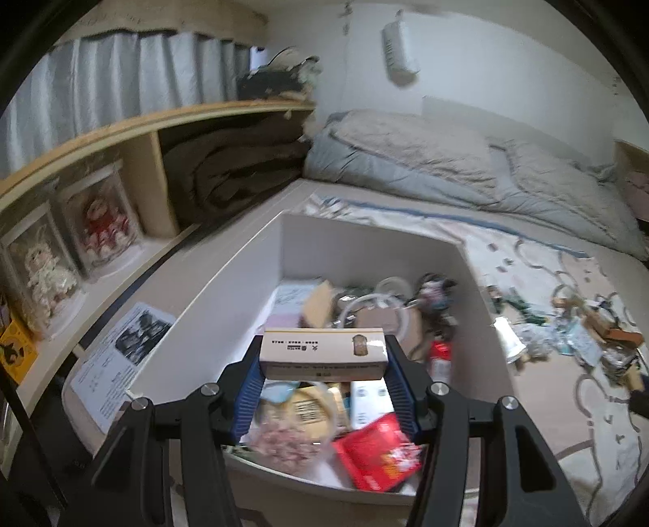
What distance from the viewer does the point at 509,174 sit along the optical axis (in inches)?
30.48

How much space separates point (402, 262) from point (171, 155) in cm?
51.9

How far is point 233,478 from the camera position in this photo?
0.514 feet

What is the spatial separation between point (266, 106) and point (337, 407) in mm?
889

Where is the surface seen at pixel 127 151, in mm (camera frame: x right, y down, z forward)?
(-412, -271, 356)

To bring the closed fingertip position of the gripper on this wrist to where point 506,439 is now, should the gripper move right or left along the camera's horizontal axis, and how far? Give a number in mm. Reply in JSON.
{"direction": "right", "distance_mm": 53}

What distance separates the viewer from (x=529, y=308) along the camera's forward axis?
12.92 inches

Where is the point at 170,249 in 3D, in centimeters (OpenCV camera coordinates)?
(-34.7, -6.6, 49.5)

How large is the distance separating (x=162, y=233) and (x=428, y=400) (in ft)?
1.947

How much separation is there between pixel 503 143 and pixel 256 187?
1.175 m

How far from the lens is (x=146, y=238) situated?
1.574ft

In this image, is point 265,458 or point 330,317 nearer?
point 265,458

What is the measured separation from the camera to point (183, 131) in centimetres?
45.1

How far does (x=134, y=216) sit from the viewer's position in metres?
0.423

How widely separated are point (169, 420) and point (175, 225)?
52.4 centimetres

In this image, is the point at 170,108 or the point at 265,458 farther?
the point at 170,108

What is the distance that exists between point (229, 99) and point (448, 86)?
1.056 meters

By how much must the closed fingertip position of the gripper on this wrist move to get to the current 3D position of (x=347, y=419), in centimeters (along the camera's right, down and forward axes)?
(2.3, 9.2, 6.9)

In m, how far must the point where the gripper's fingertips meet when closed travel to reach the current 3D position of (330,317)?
0.164

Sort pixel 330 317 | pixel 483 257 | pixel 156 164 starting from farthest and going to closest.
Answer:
pixel 483 257 > pixel 156 164 > pixel 330 317

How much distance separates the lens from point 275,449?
16.7cm

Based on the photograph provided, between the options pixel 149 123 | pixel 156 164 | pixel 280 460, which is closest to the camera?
pixel 280 460

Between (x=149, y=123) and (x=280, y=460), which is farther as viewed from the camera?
(x=149, y=123)

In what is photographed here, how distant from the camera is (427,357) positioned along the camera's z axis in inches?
9.47

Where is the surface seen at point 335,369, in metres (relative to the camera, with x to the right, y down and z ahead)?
(0.006, 0.038, 0.100)

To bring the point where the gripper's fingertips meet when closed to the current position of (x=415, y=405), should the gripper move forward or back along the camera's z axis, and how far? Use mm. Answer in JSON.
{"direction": "back", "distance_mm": 62}

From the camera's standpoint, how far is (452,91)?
0.842 m
